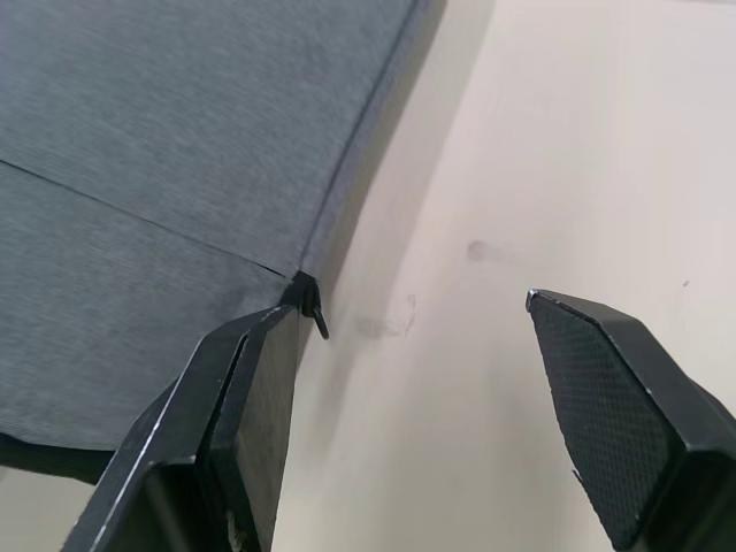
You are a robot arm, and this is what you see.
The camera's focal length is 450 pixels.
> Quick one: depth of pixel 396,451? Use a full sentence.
Pixel 396,451 is at a depth of 16.4 centimeters.
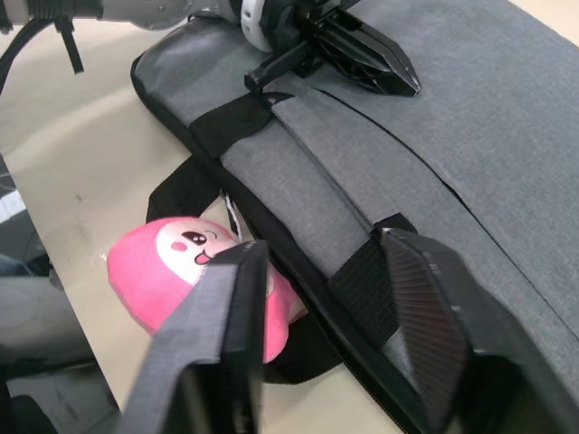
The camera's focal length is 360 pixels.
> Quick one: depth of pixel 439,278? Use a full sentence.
Pixel 439,278 is at a depth of 7.0 centimeters.
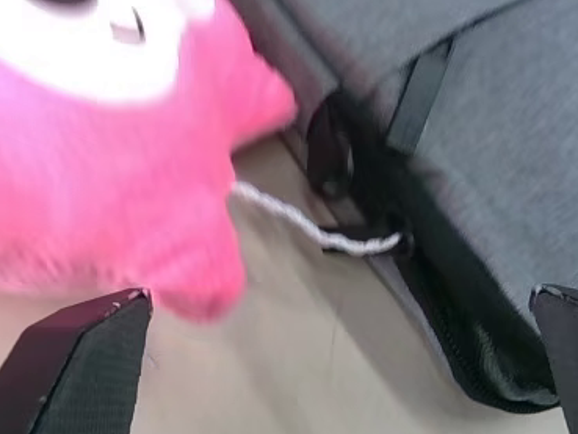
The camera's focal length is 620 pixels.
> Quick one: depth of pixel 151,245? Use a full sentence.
Pixel 151,245 is at a depth of 12.0 centimeters.
